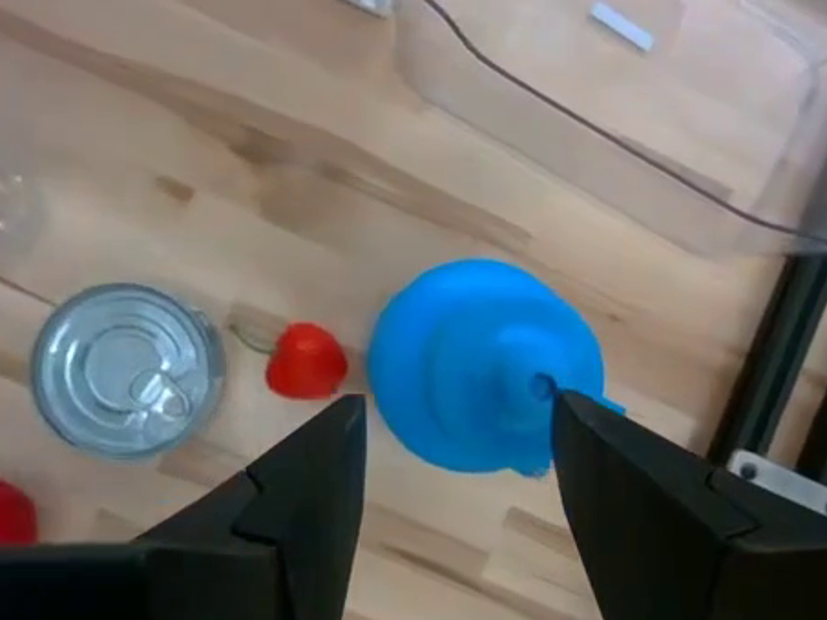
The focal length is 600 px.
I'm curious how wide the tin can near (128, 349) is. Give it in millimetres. I'd put it at 88mm.
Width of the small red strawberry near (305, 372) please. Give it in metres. Looks like 0.035m.
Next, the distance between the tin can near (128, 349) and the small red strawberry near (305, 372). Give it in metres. Around 0.085m.
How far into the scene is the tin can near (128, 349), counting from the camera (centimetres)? Approximately 28.4cm.
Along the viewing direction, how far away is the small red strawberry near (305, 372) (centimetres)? Approximately 29.4cm.
